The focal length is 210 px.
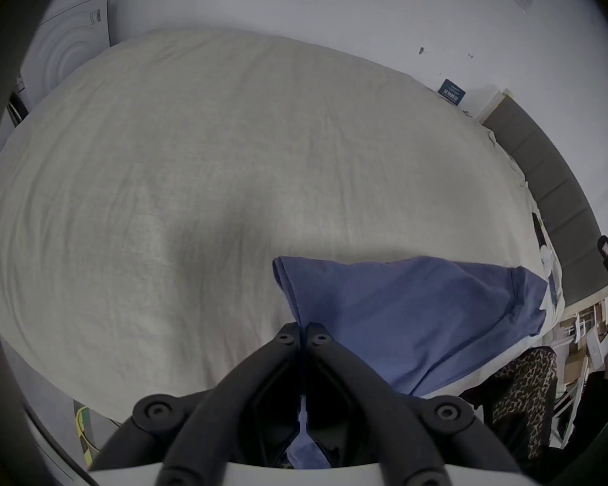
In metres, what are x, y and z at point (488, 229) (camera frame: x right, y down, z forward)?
(0.410, -0.024, 0.349)

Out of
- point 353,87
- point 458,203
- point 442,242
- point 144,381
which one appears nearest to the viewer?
point 144,381

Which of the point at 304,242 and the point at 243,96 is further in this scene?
the point at 243,96

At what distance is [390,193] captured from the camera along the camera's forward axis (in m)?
0.28

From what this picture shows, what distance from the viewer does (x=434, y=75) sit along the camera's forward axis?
2.417 ft

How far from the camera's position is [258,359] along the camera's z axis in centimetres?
7.7

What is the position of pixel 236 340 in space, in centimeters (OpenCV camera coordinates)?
(-5.7, 8.4, 16.1)

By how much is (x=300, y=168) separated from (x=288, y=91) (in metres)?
0.21

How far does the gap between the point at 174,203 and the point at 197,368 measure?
0.16 metres

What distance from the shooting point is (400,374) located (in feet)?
0.57

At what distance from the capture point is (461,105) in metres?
0.85

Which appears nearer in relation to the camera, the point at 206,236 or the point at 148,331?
the point at 148,331

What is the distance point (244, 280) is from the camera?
184 mm

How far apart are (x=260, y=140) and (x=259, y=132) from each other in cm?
1.8

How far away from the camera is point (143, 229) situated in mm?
172

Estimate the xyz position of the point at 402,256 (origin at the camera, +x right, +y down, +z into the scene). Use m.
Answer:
(0.124, 0.018, 0.245)

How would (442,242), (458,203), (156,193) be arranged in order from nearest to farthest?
(156,193), (442,242), (458,203)

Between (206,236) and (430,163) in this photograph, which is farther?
(430,163)

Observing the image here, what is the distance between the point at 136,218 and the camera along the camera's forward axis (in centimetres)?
17.3

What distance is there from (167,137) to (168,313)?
226mm

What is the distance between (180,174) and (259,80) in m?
0.28

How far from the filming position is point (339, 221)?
239 millimetres

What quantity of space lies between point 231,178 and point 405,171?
0.920ft
